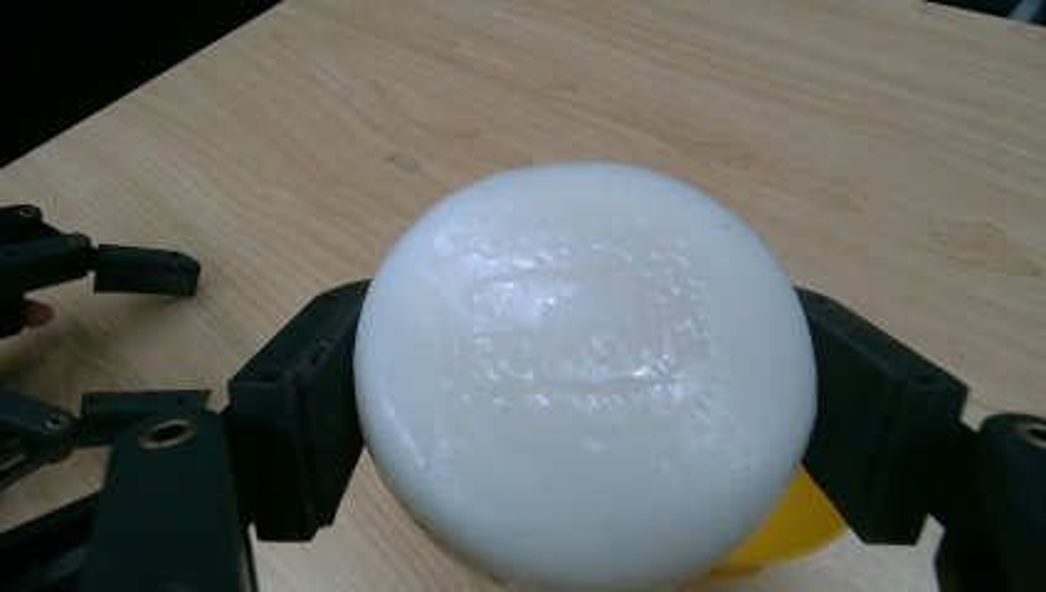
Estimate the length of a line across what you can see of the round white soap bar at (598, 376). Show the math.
Actual size ≈ 6.2 cm
Edge pixels: (356, 376), (812, 376)
Size in pixels = 812 − 356 = 456 px
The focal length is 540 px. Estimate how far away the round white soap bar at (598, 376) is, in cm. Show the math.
Distance = focal length × actual size ÷ size in pixels = 540 × 6.2 ÷ 456 = 7.3 cm
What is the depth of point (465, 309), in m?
0.073
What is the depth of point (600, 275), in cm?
7.4
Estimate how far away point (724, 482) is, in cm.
6.4
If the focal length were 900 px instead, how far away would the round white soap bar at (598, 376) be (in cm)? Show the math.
Distance = focal length × actual size ÷ size in pixels = 900 × 6.2 ÷ 456 = 12.2 cm
